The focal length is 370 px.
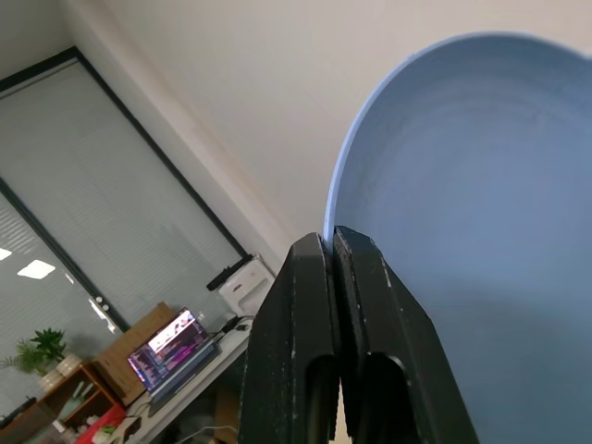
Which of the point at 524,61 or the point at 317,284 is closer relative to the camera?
the point at 317,284

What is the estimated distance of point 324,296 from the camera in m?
0.068

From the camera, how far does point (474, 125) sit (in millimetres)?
138

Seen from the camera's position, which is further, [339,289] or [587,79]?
[587,79]

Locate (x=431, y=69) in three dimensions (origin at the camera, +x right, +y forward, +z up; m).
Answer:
(0.048, 0.123, 0.052)

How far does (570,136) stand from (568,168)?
0.014 m

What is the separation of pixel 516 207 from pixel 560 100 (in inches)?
1.90

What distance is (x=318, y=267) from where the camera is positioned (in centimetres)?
7.4

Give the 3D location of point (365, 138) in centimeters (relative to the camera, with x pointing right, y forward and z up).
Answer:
(2.4, 11.5, 2.7)

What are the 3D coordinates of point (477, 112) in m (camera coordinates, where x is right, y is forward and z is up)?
(0.072, 0.138, 0.042)

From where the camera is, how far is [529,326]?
0.412 feet

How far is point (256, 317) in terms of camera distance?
66 mm

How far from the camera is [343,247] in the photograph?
0.082 m

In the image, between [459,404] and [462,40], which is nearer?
[459,404]

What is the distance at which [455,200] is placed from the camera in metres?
0.133

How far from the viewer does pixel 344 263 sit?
7.9 centimetres

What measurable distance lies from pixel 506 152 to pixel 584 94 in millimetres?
37

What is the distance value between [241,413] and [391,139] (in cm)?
9.9

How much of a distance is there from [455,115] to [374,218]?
5.3 centimetres

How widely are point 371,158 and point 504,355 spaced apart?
3.18 inches

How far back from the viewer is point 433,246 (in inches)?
5.14
